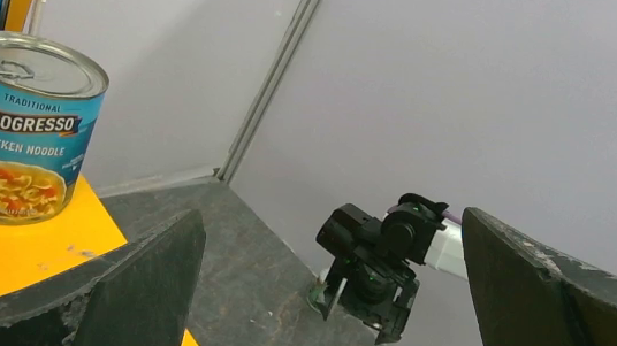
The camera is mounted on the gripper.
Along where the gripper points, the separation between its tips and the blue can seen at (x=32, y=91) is thirteen centimetres.
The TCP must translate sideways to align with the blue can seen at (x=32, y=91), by eighteen centimetres to the left.
